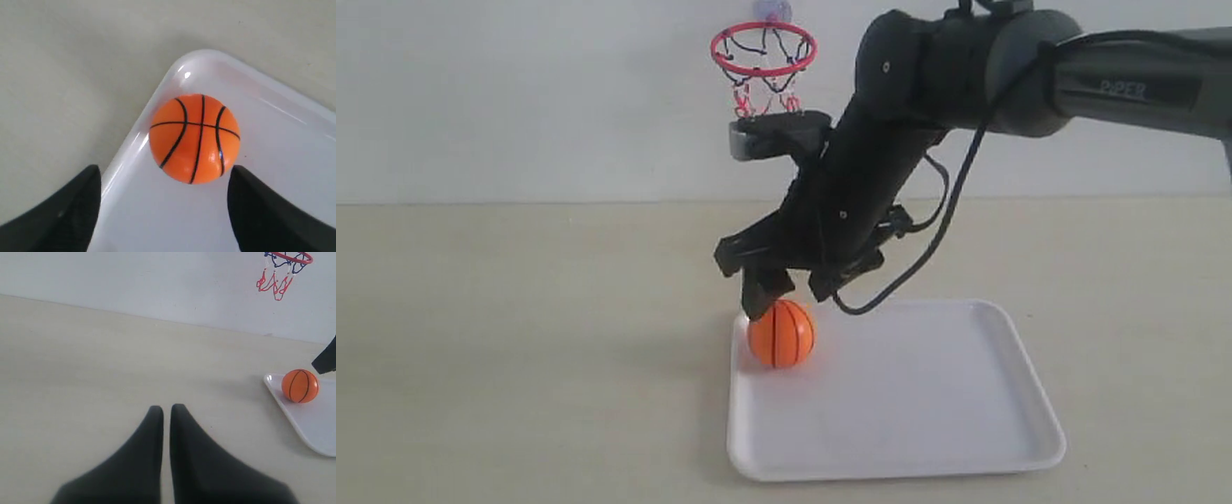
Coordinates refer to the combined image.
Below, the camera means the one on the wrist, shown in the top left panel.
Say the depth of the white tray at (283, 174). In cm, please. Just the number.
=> 18.6
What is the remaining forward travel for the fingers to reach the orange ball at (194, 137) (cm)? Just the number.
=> 3.1
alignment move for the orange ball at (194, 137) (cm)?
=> right 1.6, up 0.9
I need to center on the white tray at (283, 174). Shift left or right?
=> right
